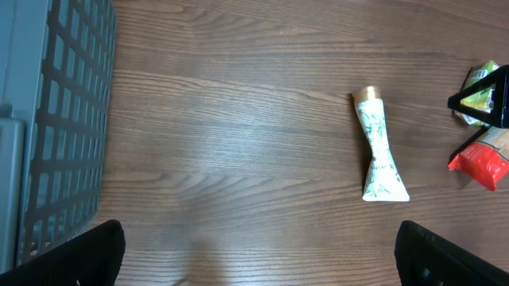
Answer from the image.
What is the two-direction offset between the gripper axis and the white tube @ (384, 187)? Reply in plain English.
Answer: Aligning the claw with the white tube @ (384, 187) in the gripper's own frame takes 225 mm right and 195 mm down.
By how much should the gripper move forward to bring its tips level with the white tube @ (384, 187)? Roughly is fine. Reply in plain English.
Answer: The gripper's remaining advance to be level with the white tube is 300 mm.
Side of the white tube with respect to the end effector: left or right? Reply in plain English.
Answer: Aligning the TCP with the white tube requires a shift to the right.
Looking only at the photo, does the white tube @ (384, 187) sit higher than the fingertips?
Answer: Yes.
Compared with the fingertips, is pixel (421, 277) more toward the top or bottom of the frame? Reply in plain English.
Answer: Pixel (421, 277) is nearer the bottom of the frame than the fingertips.
